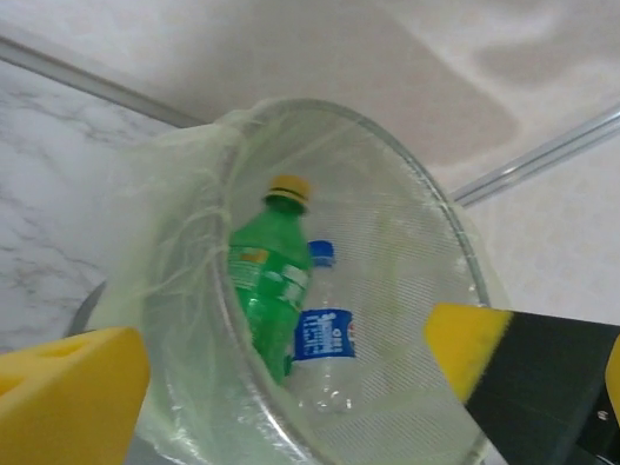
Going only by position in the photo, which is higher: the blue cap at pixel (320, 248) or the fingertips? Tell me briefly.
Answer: The blue cap at pixel (320, 248) is higher in the photo.
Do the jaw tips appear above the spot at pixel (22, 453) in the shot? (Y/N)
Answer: Y.
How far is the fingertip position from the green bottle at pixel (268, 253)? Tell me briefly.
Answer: roughly 23.0 centimeters
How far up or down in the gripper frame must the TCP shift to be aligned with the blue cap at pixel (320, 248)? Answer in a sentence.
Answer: You'd move 18.2 centimeters down.
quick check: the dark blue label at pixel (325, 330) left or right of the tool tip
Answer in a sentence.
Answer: I'm going with left.
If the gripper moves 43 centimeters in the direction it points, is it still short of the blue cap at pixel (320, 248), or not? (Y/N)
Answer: N
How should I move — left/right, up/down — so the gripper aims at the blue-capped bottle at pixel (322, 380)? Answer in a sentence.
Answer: I'd say 4.7 centimeters left and 24.3 centimeters down.
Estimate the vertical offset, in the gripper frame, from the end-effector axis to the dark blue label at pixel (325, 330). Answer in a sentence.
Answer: Move 21.1 centimeters down.
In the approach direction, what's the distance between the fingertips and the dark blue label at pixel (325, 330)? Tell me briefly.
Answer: 22.5 centimeters or so.
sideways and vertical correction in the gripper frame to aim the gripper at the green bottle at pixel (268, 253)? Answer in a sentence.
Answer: Go 7.5 centimeters left and 10.7 centimeters down.
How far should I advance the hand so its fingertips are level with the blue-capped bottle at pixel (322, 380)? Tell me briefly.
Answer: Around 19.8 centimeters to go.
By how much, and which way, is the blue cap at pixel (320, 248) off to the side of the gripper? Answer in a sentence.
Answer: It comes to 5.8 centimeters left.
